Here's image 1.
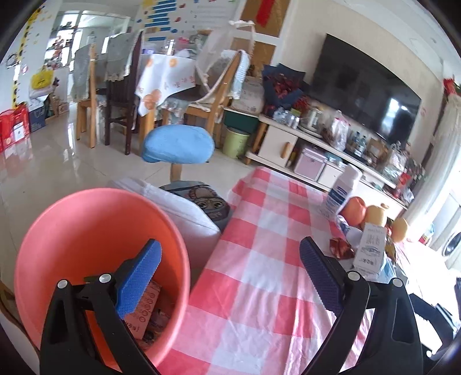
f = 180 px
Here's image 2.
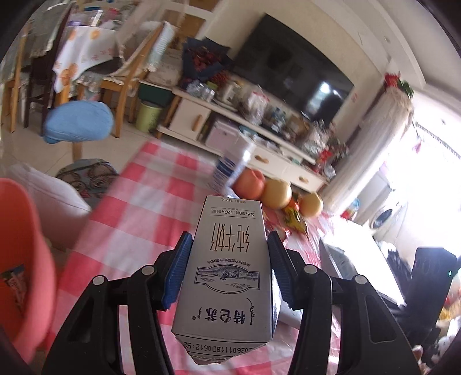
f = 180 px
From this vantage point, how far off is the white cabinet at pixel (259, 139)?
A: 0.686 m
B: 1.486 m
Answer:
B
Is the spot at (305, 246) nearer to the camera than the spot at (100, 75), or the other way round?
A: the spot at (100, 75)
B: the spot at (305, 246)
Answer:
B
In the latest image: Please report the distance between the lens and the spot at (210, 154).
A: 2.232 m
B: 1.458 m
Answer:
B
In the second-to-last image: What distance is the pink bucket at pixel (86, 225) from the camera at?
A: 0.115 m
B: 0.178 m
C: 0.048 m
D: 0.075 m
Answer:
B
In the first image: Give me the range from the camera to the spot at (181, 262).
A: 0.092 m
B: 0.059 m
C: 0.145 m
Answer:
C
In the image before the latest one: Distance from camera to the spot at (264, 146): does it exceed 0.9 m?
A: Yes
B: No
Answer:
A
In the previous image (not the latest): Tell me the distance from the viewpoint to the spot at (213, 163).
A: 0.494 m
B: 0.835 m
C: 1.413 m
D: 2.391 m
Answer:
C
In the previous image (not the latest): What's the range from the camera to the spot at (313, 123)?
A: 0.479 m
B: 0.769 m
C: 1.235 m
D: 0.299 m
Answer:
C
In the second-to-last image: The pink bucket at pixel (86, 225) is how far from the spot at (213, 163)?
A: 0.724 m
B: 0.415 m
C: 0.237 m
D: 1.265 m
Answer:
D
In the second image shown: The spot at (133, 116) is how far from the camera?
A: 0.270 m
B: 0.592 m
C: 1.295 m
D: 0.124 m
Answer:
C
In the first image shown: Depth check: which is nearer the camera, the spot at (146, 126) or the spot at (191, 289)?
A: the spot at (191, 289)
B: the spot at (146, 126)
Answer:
A
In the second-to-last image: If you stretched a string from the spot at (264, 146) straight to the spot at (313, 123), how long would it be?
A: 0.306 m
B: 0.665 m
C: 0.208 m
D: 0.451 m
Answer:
D
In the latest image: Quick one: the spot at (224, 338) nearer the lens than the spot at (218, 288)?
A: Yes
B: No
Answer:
A
